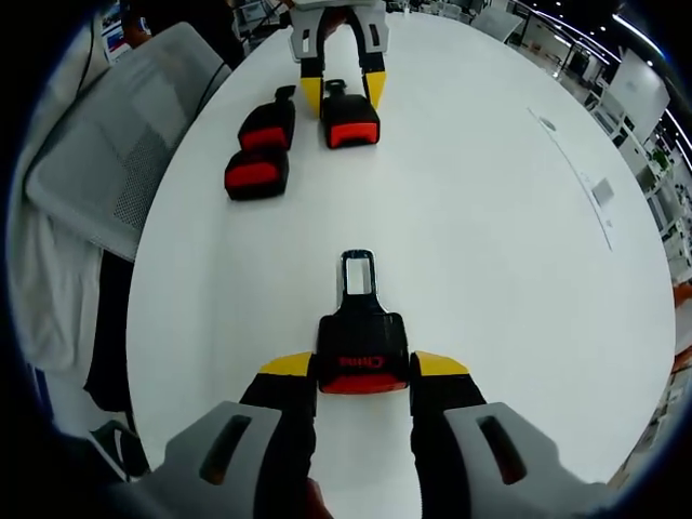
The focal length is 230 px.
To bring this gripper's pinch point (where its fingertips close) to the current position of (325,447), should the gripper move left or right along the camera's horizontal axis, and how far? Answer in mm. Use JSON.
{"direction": "left", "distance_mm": 22}

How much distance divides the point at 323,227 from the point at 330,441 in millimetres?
155

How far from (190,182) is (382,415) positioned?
28.0cm

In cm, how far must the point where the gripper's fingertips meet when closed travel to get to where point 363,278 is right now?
5.5

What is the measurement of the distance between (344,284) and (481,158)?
210 mm

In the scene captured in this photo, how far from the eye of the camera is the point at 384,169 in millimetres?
198

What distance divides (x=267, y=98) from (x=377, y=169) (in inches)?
8.62

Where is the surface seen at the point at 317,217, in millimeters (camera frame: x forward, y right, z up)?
(176, -28, 31)

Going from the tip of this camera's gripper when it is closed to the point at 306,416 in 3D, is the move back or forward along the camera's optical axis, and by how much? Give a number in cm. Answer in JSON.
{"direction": "back", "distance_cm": 6.1}

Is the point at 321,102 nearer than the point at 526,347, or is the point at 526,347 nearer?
the point at 526,347

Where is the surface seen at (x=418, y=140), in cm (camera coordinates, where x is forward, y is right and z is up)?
(21.8, 7.1, 12.7)

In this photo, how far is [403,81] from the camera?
28.4 cm

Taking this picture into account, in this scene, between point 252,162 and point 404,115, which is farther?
point 404,115

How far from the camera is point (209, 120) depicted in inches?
9.70

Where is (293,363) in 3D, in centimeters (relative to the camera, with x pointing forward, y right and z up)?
(9.1, -2.6, -4.6)

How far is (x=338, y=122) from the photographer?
178 millimetres

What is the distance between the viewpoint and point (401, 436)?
0.116m

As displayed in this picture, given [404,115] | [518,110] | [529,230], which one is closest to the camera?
[529,230]

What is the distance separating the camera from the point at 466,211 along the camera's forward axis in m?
0.182

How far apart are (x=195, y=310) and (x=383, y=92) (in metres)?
0.343

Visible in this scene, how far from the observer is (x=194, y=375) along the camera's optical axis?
125mm

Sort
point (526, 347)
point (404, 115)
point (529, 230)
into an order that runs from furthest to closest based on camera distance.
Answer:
1. point (404, 115)
2. point (529, 230)
3. point (526, 347)

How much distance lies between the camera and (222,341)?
0.453 ft

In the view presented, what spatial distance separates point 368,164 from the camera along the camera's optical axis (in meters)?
0.199

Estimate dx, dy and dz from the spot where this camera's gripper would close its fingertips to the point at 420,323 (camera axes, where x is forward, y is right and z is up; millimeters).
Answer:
(20, 41, 17)

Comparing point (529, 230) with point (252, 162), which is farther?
point (529, 230)
